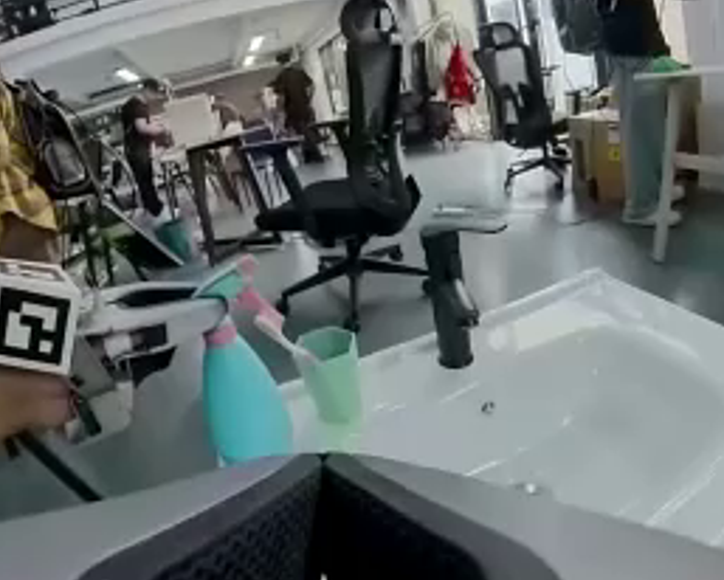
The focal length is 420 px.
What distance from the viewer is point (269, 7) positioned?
4.908m

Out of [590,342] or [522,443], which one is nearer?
[522,443]

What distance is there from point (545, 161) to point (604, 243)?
3.909ft

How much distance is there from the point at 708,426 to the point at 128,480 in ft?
4.417

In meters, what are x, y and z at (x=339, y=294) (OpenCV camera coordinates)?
(-0.098, 0.021, 1.874)

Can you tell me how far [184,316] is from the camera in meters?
0.338

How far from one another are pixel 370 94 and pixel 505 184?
6.190 ft

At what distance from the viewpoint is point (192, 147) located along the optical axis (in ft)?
7.328

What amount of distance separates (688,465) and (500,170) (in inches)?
131.48

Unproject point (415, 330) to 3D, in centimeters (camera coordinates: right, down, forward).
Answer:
(18.9, 14.6, 150.9)

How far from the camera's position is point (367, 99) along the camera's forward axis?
131.6 cm

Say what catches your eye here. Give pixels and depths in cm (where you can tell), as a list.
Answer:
- green cup [331,373]: 45.7 cm
- black tap [449,305]
- spray bottle [246,395]: 38.6 cm

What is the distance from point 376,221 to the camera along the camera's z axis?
150.0 centimetres

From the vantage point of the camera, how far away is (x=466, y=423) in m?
0.464

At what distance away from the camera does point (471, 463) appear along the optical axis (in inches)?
16.54

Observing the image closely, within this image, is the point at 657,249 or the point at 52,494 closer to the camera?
the point at 52,494

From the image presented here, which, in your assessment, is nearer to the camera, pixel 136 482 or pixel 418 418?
pixel 418 418

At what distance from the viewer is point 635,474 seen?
0.356 metres
